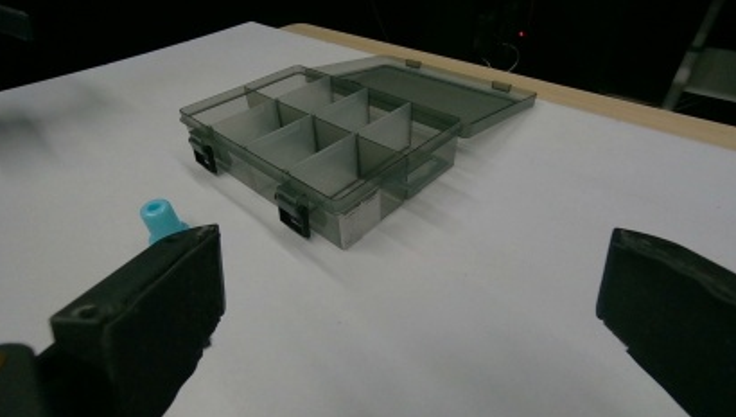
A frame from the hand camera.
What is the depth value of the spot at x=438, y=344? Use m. 0.196 meters
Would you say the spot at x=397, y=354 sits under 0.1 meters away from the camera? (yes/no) no
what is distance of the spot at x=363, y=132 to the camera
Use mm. 289 millimeters
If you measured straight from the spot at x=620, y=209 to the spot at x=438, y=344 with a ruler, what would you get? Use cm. 16.5 centimeters
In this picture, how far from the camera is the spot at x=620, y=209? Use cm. 26.2 centimeters
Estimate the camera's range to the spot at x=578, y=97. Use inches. 17.3 inches
